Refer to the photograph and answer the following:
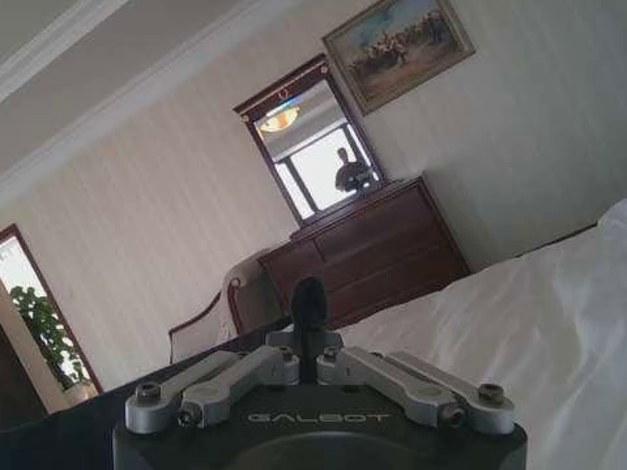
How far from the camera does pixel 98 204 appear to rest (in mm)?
4061

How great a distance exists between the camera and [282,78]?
3.481 metres

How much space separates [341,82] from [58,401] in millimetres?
3884

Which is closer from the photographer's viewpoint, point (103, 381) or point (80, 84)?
point (80, 84)

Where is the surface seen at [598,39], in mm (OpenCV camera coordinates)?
(1681, -1157, 3099)

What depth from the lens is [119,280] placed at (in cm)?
414.9

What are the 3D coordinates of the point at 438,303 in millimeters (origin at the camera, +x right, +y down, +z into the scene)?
(353, 195, 1491)

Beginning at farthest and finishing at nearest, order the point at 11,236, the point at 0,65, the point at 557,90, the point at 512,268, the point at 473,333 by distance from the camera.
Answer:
the point at 11,236 > the point at 557,90 > the point at 0,65 > the point at 512,268 > the point at 473,333

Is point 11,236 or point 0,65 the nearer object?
point 0,65

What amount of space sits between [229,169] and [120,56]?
3.507 feet

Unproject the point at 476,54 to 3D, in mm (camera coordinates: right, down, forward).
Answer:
(1020, -1142, 3261)

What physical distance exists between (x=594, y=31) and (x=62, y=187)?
3971 mm

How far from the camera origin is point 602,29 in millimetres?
3083

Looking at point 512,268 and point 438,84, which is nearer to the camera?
point 512,268

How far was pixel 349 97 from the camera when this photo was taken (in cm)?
347.2

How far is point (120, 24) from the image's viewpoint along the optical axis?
2.895m

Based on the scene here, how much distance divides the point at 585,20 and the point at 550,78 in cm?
37.1

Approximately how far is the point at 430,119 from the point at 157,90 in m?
2.003

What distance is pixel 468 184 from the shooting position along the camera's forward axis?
342.1cm

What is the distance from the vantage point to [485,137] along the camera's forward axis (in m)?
3.344

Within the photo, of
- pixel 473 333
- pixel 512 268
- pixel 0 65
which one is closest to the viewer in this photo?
pixel 473 333

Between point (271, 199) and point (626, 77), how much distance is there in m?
2.337

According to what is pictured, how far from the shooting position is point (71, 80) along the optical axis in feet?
10.562
